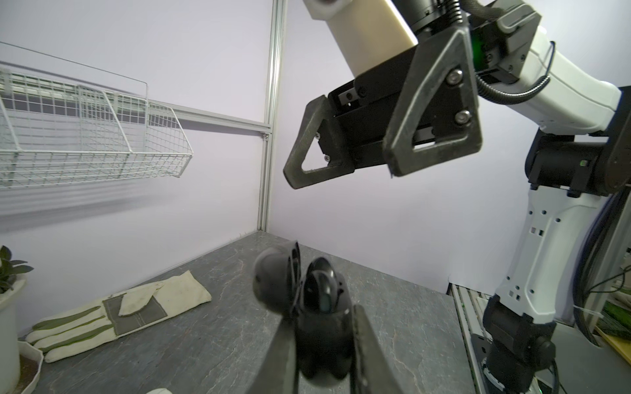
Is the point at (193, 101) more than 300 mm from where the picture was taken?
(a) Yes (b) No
(a) Yes
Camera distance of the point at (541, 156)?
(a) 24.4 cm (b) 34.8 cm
(b) 34.8 cm
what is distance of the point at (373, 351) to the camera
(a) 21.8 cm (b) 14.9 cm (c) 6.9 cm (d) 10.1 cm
(c) 6.9 cm
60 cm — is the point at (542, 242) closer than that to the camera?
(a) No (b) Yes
(b) Yes
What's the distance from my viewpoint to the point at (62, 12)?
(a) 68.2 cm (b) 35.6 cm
(b) 35.6 cm
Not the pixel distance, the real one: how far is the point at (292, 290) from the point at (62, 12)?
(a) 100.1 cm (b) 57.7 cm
(b) 57.7 cm
